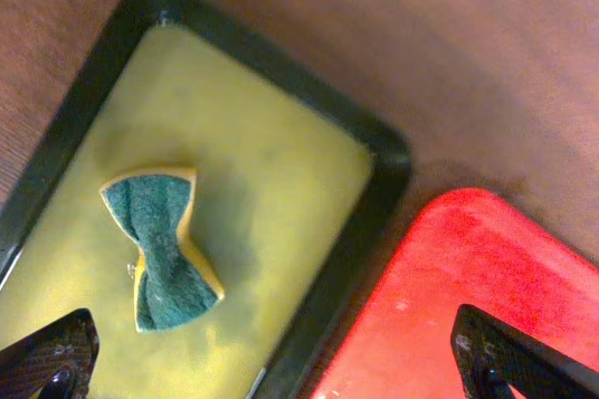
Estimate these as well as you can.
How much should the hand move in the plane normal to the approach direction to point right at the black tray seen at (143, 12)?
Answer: left: 3.0 inches and up: 3.0 inches
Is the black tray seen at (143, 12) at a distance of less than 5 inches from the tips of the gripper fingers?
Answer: no
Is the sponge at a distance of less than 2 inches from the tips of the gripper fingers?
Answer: no
